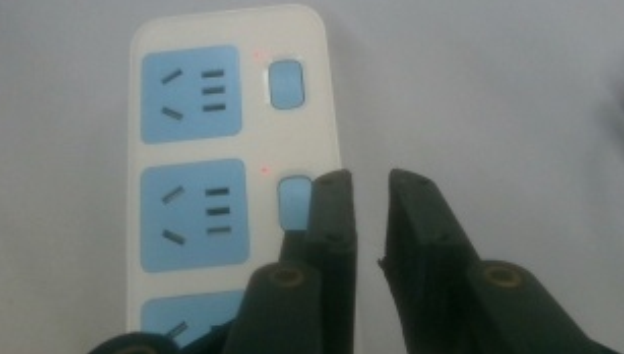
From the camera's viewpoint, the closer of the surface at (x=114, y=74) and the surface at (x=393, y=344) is the surface at (x=393, y=344).
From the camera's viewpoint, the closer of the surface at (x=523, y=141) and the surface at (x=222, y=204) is the surface at (x=222, y=204).
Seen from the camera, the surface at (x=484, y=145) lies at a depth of 173 millimetres.
